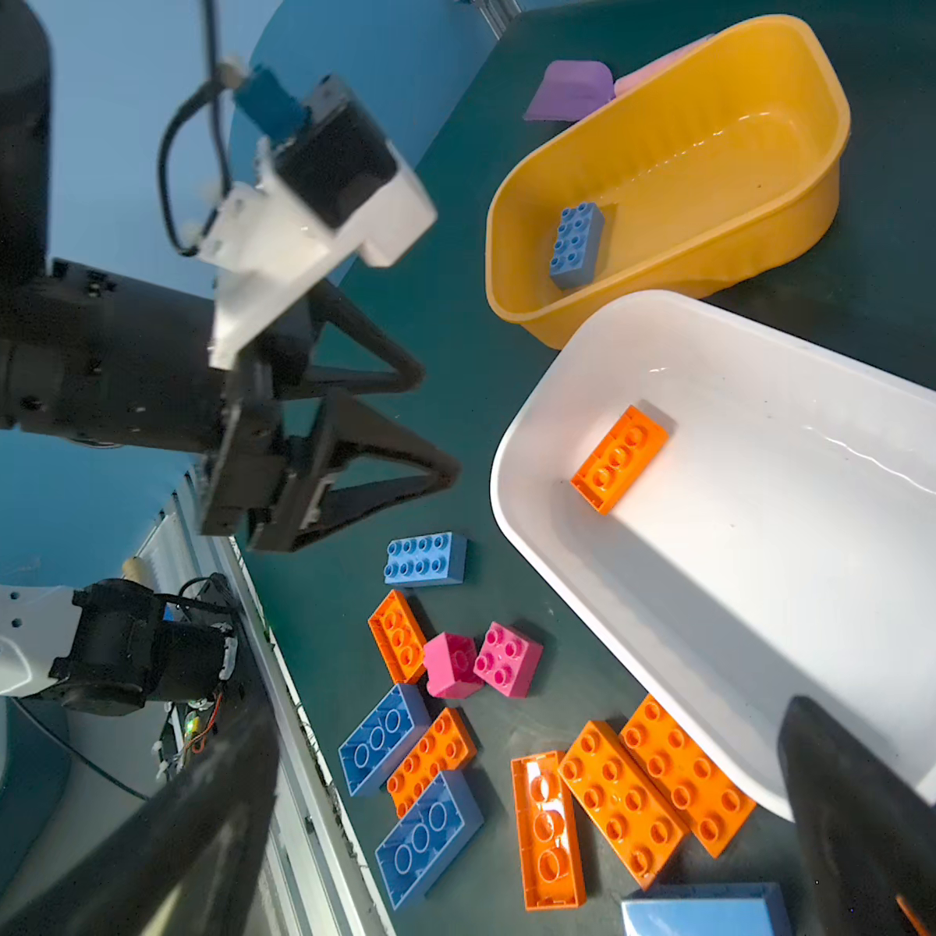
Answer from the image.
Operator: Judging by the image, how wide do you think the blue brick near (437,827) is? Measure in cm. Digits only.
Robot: 4.0
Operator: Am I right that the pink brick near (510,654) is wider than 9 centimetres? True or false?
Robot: false
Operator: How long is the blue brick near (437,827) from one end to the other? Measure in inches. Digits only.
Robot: 2.9
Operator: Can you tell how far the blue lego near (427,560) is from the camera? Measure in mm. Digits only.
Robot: 396
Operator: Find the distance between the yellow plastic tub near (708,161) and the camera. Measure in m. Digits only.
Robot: 0.408
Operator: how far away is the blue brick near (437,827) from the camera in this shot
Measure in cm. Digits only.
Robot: 30.7
